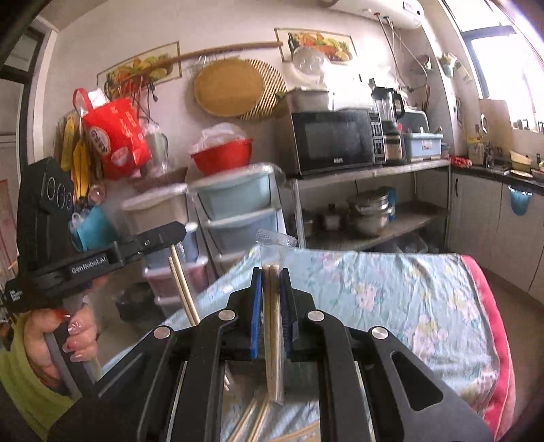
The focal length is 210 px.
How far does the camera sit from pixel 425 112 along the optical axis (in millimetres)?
1163

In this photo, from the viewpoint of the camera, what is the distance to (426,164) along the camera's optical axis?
930mm

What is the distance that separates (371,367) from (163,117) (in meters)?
1.242

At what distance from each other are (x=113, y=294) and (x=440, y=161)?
7.212ft

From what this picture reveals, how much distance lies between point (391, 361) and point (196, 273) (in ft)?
2.996

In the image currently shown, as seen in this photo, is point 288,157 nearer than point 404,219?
Yes

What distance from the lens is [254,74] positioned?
36.81 inches

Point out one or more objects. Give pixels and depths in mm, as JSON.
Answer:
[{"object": "table", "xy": [425, 306], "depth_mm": 337}]

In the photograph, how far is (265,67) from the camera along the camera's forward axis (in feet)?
3.089

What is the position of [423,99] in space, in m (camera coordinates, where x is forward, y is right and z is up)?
(1.113, 1.237, 1.001)

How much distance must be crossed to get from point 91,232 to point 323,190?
1358mm

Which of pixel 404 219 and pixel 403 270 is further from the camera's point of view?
pixel 404 219

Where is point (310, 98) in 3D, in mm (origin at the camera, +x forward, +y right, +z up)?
(734, 166, 511)

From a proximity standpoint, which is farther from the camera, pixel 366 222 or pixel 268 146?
pixel 268 146

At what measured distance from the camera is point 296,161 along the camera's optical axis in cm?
80.5

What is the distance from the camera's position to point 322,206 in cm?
123.1

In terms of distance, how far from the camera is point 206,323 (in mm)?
73

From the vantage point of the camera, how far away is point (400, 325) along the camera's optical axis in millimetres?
319
